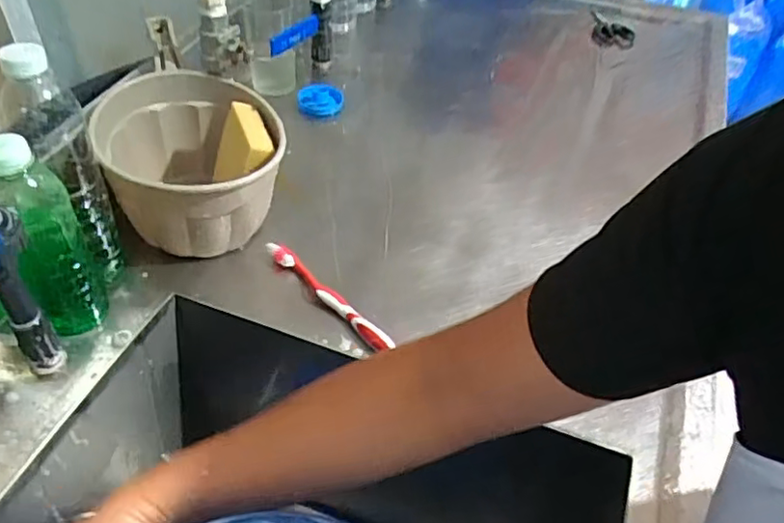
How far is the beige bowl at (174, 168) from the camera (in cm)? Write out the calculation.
Edges: (88, 140), (286, 140)
Real span ≈ 19.2 cm
Span in pixels = 286 - 88 = 198 px
Focal length ≈ 620 px
Distance from the camera = focal length × real span / span in pixels = 620 × 19.2 / 198 = 60.1 cm
